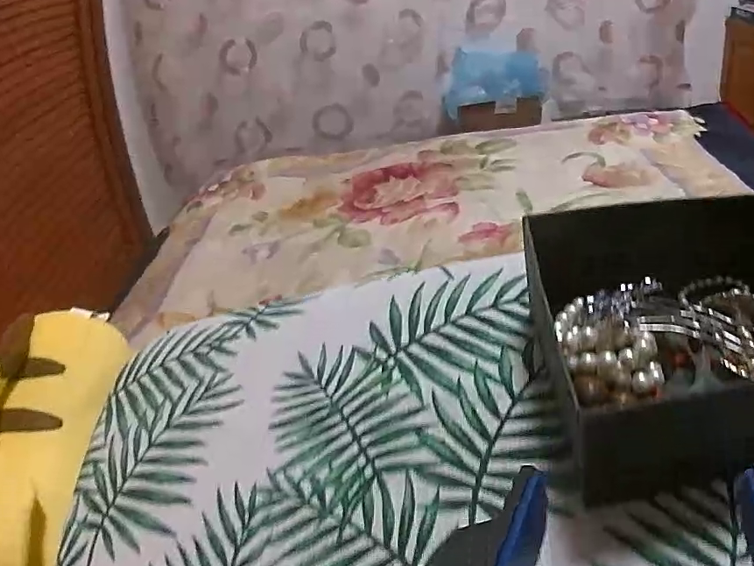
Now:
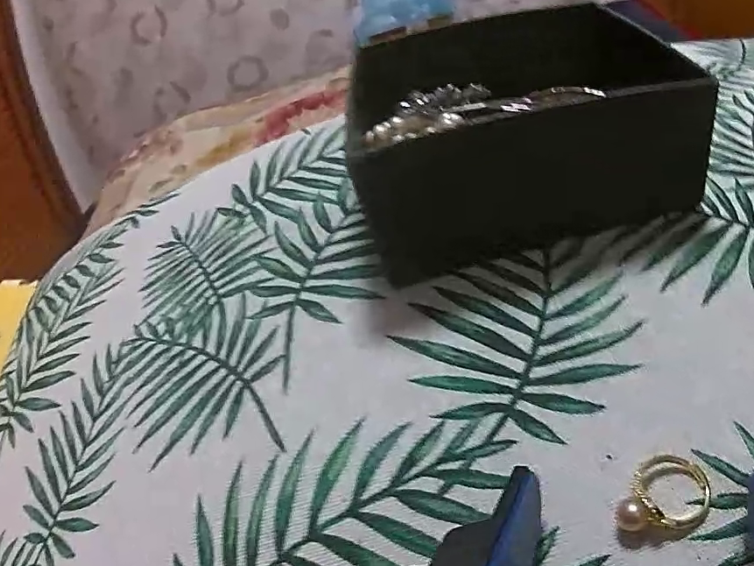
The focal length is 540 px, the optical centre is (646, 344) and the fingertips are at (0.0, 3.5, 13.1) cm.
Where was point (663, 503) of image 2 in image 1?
out of view
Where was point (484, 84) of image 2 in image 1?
[659, 278]
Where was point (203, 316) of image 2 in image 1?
[360, 489]
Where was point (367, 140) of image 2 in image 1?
[557, 344]
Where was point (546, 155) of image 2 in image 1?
out of view
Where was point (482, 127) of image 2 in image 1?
[709, 397]
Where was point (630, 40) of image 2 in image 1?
out of view
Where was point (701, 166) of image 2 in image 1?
out of view
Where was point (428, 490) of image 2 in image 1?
out of view
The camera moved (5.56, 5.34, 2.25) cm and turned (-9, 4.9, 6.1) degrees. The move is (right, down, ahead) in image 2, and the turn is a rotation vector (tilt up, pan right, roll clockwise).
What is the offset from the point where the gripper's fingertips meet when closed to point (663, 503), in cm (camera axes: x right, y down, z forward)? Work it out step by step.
Same point in image 1: out of view, so can't triangulate
Estimated depth ~ 13.4 cm
Right of the camera ~ 0.4 cm
Down from the camera ~ 4.1 cm
From the fingertips = (right, down, depth) - fingertips = (0.4, 4.1, 13.4) - (0.0, 3.5, 13.1) = (0.4, 0.6, 0.3) cm
If I closed now, would that point be between the fingertips? yes
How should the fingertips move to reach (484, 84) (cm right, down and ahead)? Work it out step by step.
Same point in image 1: (659, 278)
Lens distortion: too large to triangulate
Estimated depth ~ 24.6 cm
Right of the camera ~ -8.3 cm
Down from the camera ~ -13.4 cm
From the fingertips = (right, down, depth) - fingertips = (-8.3, -13.4, 24.6) - (0.0, 3.5, 13.1) = (-8.3, -16.9, 11.5) cm
If I closed now, would that point be between the fingertips? no
